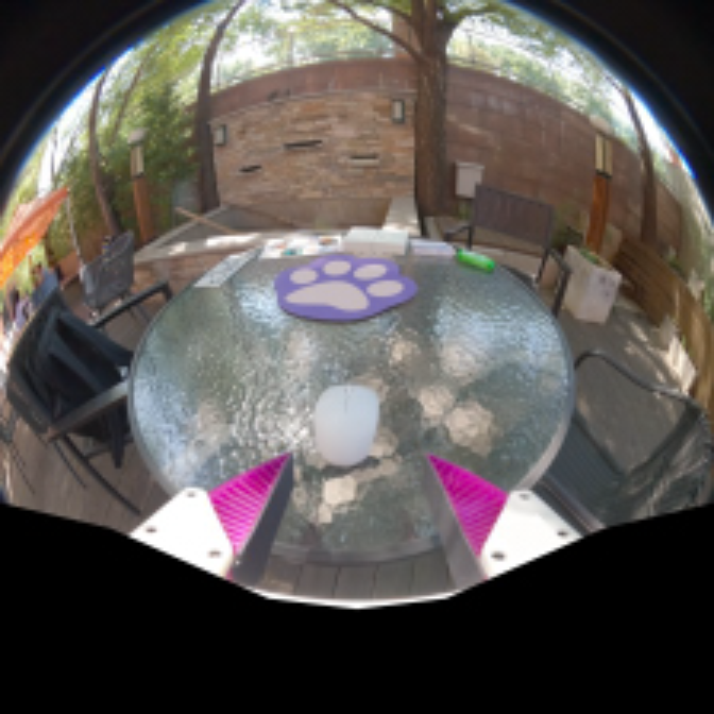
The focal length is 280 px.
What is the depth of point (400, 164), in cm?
254.8
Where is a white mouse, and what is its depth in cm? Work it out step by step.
Location: (345, 415)
Edges: (317, 425), (374, 425)
Size in the image = 374 - 317 = 57 px
True size ~ 5.2 cm
Distance from the camera = focal length * true size / size in the image = 280 * 5.2 / 57 = 25.5 cm
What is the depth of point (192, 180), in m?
2.60
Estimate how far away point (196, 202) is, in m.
2.88
